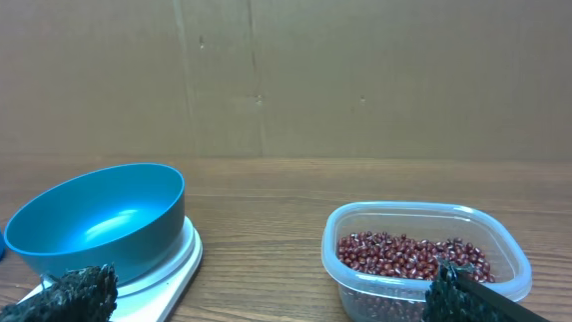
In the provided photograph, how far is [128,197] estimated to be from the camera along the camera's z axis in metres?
0.402

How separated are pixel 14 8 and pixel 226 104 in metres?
0.476

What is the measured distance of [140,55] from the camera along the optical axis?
0.626 meters

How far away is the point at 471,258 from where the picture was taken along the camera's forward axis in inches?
11.77

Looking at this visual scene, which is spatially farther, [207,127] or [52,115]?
[52,115]

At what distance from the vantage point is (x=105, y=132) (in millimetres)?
711

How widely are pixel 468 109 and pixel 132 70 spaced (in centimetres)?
63.1

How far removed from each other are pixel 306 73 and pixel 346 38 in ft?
0.289

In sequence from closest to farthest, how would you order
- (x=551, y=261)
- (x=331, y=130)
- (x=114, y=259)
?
(x=114, y=259), (x=551, y=261), (x=331, y=130)

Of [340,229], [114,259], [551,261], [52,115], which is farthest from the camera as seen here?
[52,115]

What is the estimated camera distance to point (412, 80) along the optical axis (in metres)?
0.554

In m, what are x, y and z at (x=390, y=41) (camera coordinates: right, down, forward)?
(0.172, -0.196, 0.537)

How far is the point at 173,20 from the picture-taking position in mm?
589

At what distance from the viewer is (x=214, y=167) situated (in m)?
0.632

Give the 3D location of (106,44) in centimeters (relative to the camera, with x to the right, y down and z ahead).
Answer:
(-35.7, -23.1, 63.0)

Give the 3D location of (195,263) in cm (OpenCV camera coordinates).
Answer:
(-10.1, 11.4, 35.5)

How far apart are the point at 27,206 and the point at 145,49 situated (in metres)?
0.397

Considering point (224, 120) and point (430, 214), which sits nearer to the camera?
point (430, 214)

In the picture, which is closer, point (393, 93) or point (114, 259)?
point (114, 259)

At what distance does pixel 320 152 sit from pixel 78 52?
53.5 cm

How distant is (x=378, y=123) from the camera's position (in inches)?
23.30

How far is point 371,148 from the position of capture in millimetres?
613

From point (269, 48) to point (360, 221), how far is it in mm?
369
